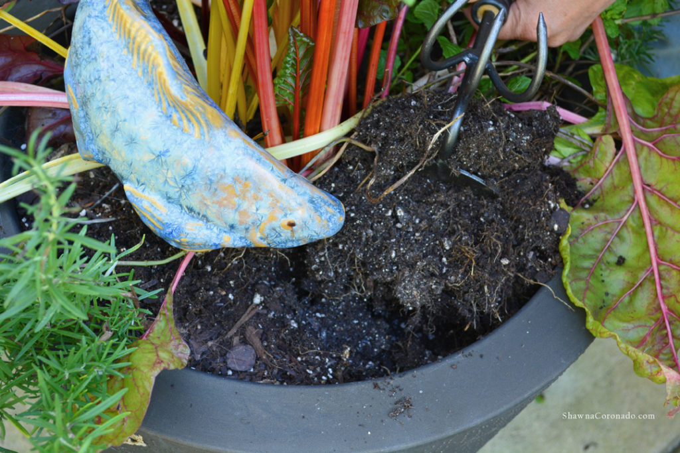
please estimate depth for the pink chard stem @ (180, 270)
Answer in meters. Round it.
0.54 m from the camera.
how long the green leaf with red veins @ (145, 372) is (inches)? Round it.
Somewhere around 4 in.
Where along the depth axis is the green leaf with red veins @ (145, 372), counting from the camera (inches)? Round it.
Around 19 in.
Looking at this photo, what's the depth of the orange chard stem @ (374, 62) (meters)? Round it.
Approximately 0.57 m.
